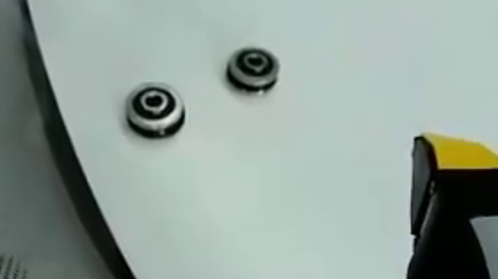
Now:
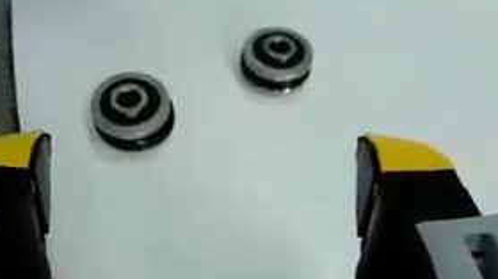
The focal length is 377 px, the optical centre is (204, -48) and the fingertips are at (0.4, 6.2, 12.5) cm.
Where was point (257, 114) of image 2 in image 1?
[245, 113]
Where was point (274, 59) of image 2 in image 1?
[252, 70]
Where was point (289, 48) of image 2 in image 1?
[262, 62]
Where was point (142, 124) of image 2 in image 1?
[163, 119]
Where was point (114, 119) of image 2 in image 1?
[143, 115]
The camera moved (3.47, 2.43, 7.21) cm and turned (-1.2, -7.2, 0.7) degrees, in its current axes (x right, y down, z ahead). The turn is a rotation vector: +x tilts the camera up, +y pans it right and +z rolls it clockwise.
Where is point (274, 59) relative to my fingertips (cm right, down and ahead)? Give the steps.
In image 1: (252, 70)
Lens distortion: small
Corrected for the turn = (252, 70) rotated by (1.2, 7.2, -0.7) degrees = (302, 63)
Shift in x = 302 − 274 = 28 px
Pixels from centre = 302 − 204 = 98 px
Depth = (focal length × move right − pixels from centre × move ahead) / shift = (377 × 3.47 − 98 × 7.21) / 28 = (1308.19 − 706.58) / 28 = 601.61 / 28 = 21.5 cm
Right of the camera ≈ 4.2 cm
Down from the camera ≈ 6.4 cm
Offset = (right, down, depth) − fingertips = (4.2, 6.4, 21.5) − (0.4, 6.2, 12.5) = (3.8, 0.2, 9.0) cm
Would closing now pinch that exact spot? no
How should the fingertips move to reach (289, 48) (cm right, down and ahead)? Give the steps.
In image 1: (262, 62)
Lens distortion: small
Corrected for the turn = (262, 62) rotated by (1.2, 7.2, -0.7) degrees = (313, 55)
Shift in x = 313 − 289 = 24 px
Pixels from centre = 313 − 204 = 109 px
Depth = (focal length × move right − pixels from centre × move ahead) / shift = (377 × 3.47 − 109 × 7.21) / 24 = (1308.19 − 785.89) / 24 = 522.3 / 24 = 21.8 cm
Right of the camera ≈ 5.1 cm
Down from the camera ≈ 5.8 cm
Offset = (right, down, depth) − fingertips = (5.1, 5.8, 21.8) − (0.4, 6.2, 12.5) = (4.7, -0.4, 9.3) cm
Would closing now pinch that exact spot? no
